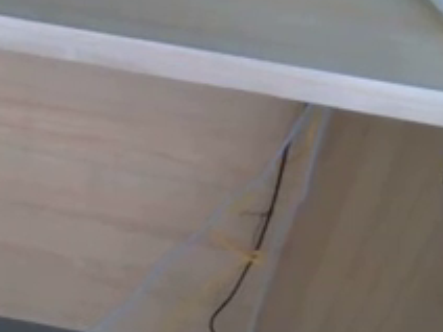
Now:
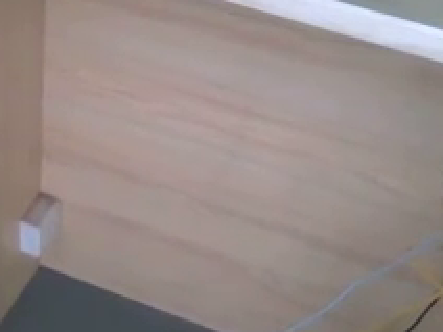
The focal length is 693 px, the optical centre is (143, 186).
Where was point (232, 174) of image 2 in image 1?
[27, 169]
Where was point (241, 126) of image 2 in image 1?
[23, 119]
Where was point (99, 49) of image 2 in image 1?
out of view
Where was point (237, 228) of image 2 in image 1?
[47, 222]
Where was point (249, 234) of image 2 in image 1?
[60, 227]
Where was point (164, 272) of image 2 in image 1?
out of view
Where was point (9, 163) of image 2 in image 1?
out of view
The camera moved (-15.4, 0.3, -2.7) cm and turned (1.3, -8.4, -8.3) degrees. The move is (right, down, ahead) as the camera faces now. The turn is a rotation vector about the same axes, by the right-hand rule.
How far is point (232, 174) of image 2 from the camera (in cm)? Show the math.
In image 1: (27, 169)
Lens distortion: small
Corrected for the turn = (27, 169) rotated by (-1.3, 8.4, 8.3) degrees = (132, 176)
Shift in x = 132 - 232 = -100 px
Pixels from centre = 132 - 143 = -11 px
Depth = (focal length * move right - pixels from centre * move ahead) / shift = (693 * (-15.4) - (-11) * (-2.7)) / (-100) = (-10672.2 - 29.7) / (-100) = -10701.9 / (-100) = 107.0 cm
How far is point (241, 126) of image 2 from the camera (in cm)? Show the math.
In image 1: (23, 119)
Lens distortion: small
Corrected for the turn = (23, 119) rotated by (-1.3, 8.4, 8.3) degrees = (135, 127)
Shift in x = 135 - 241 = -106 px
Pixels from centre = 135 - 143 = -8 px
Depth = (focal length * move right - pixels from centre * move ahead) / shift = (693 * (-15.4) - (-8) * (-2.7)) / (-106) = (-10672.2 - 21.6) / (-106) = -10693.8 / (-106) = 100.9 cm
